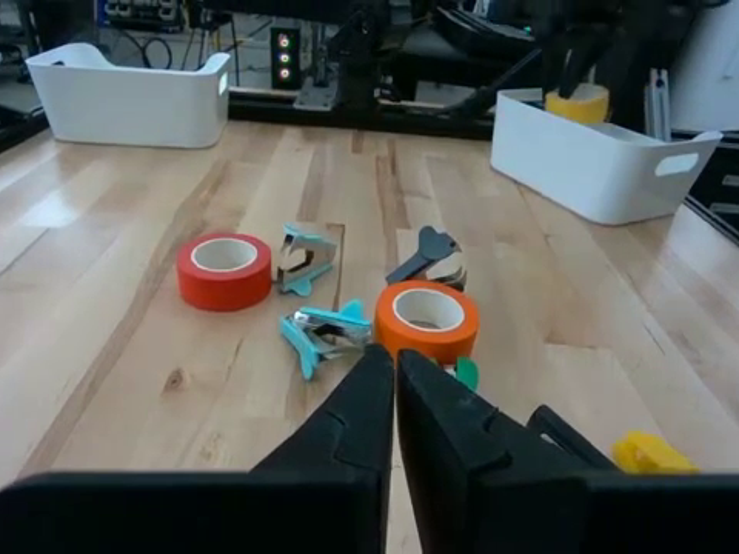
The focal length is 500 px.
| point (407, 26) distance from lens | 23.8 inches. |
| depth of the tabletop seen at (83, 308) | 10.2 inches. |
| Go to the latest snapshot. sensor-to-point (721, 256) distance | 15.7 inches. |
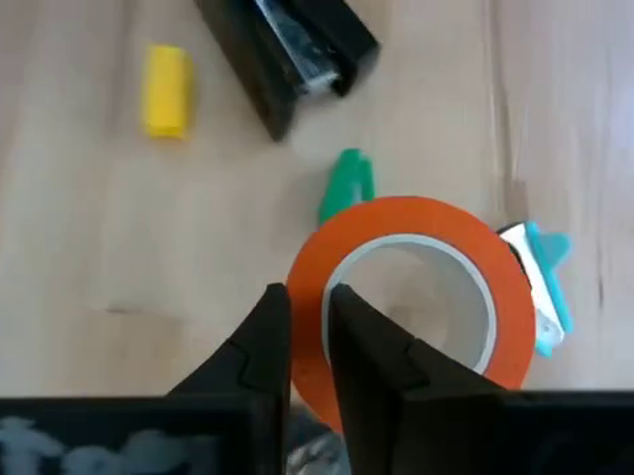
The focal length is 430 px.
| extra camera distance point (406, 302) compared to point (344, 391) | 4.2 inches. |
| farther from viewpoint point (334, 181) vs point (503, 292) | Point (334, 181). |
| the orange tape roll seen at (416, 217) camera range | 5.2 inches. |
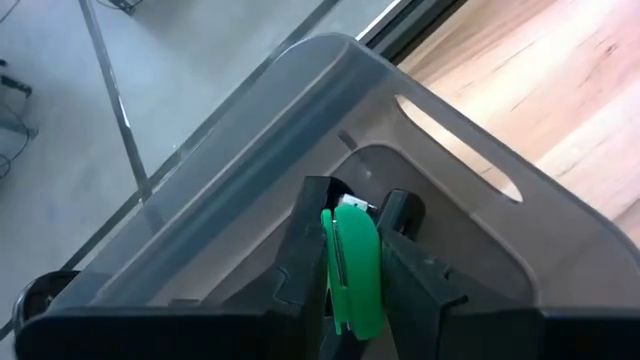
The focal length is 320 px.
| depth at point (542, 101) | 6.4 inches. |
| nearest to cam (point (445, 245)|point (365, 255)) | Point (365, 255). |
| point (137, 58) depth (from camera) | 77.6 inches. |
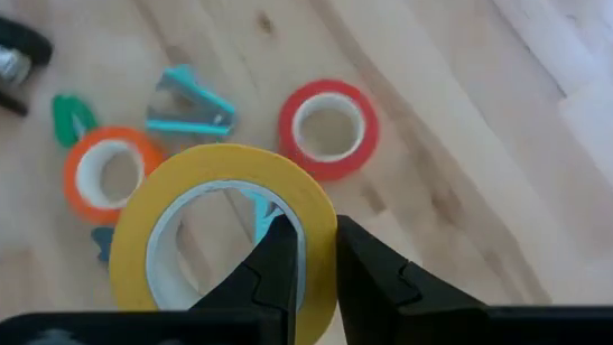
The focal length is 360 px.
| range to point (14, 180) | 9.4 inches. |
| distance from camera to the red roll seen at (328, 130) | 9.8 inches. |
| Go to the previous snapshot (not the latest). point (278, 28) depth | 59.1 inches. |
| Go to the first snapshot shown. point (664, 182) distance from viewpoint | 16.9 inches. |
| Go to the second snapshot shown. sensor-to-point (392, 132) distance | 8.4 inches. |
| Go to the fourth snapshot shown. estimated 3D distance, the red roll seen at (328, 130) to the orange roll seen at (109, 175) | 6.1 inches. |
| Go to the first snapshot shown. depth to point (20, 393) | 8.1 inches. |
